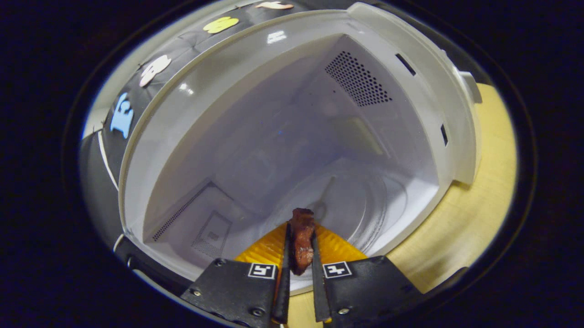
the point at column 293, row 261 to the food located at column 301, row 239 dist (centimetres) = 2
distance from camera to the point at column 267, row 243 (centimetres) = 10
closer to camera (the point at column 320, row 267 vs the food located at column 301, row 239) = point at column 320, row 267
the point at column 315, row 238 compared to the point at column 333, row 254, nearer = point at column 333, row 254
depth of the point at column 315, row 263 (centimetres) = 7
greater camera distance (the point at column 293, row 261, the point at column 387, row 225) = point at column 387, row 225
